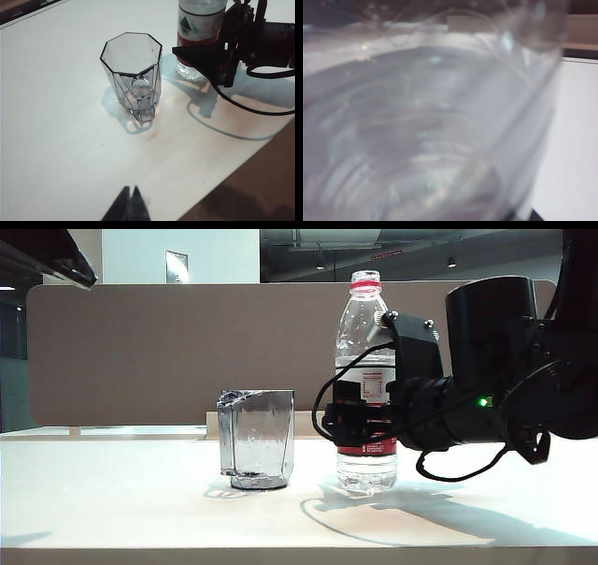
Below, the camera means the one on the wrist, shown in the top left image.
Determine the physical width of the mug at (133, 76). Roughly is fine.
3 in
Measure longest side of the mug at (133, 76). Roughly is fine.
5 in
closest to cam between the bottle at (199, 33) and the mug at (133, 76)?
the mug
